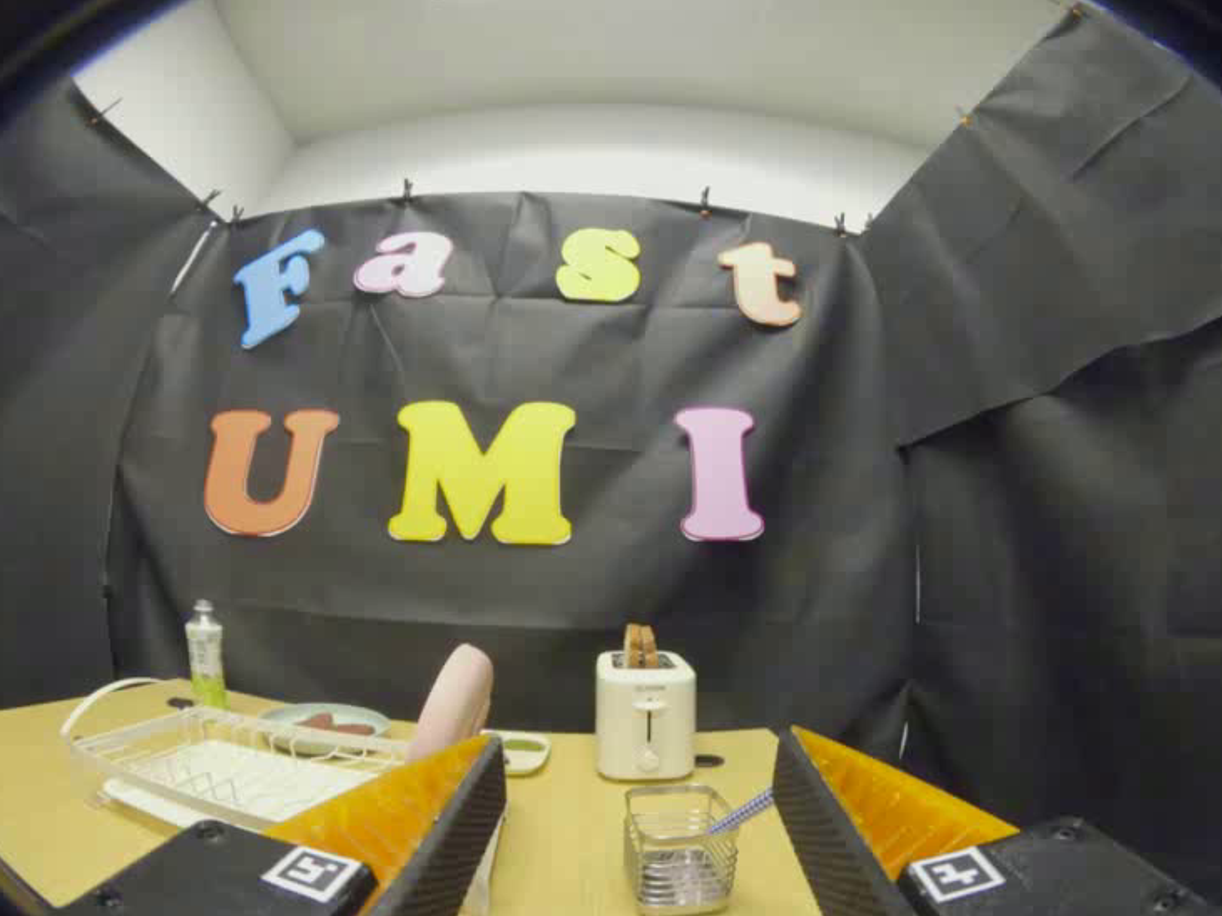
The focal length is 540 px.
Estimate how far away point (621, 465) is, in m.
1.005
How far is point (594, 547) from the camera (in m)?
0.969
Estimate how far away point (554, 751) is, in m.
0.693
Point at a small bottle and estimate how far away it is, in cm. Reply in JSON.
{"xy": [204, 632], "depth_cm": 56.6}
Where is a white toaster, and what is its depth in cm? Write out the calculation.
Pixel: (642, 696)
Edge pixels: (595, 715), (694, 715)
Size in the image = 694 - 595 = 99 px
Actual size ~ 11.8 cm
Distance from the camera = focal length * actual size / size in the image = 540 * 11.8 / 99 = 64.4 cm
